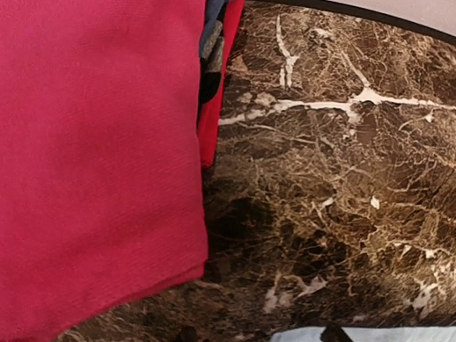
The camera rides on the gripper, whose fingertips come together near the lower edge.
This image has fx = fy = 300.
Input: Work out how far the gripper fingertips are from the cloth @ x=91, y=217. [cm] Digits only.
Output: 6.9
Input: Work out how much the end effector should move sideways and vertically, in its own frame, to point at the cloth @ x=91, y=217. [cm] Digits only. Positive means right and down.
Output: -5.5, -4.0
